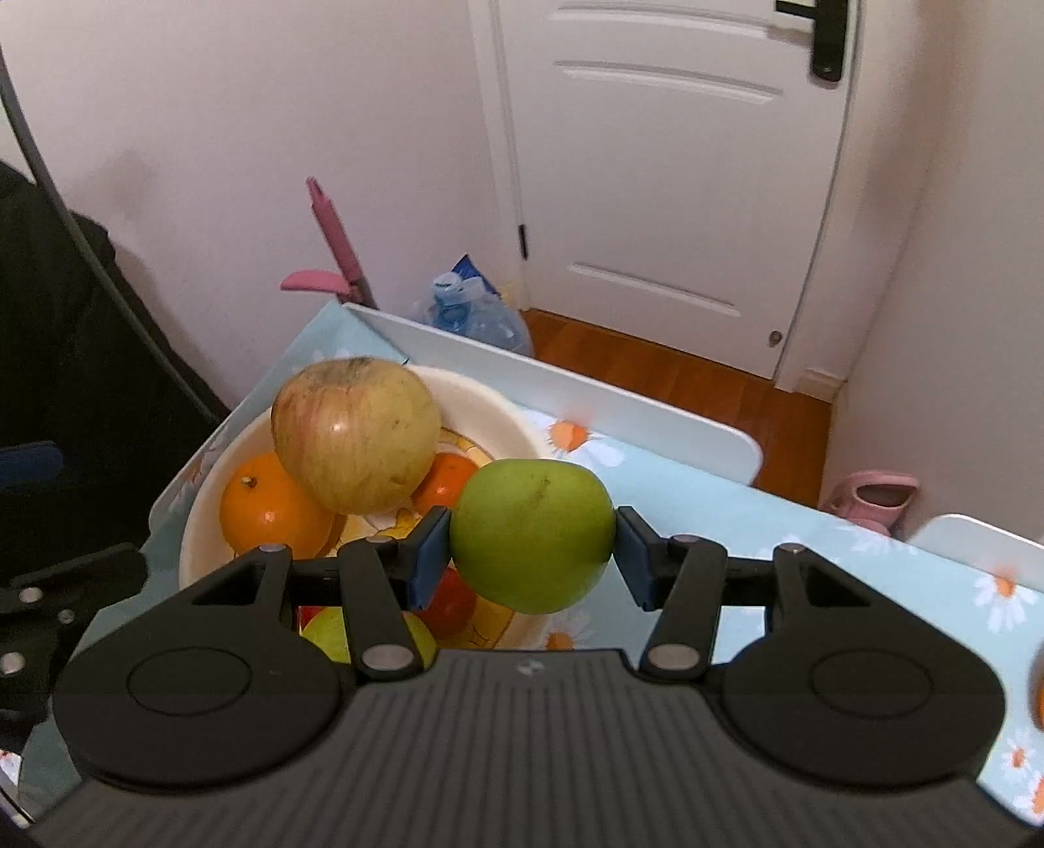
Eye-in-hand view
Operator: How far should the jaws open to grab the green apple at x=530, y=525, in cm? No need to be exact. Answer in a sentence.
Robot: The width of the green apple at x=530, y=525 is 4 centimeters.
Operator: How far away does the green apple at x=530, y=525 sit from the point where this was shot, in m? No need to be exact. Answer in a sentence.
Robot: Looking through the camera, the green apple at x=530, y=525 is about 0.12 meters away.
